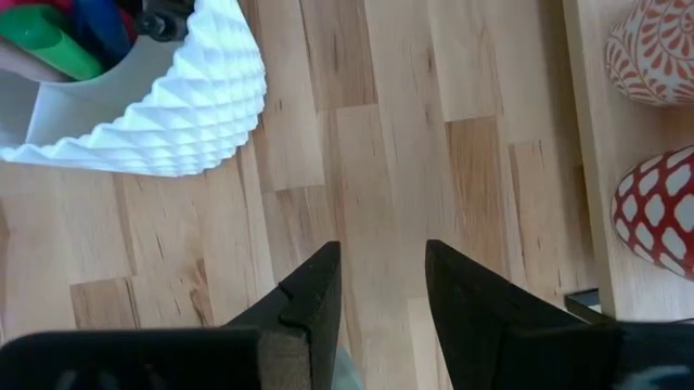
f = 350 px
- tool tip to the red-and-white patterned mug near (648, 48), in tool frame
- Right 13.6 cm, up 6.4 cm, forward 9.2 cm
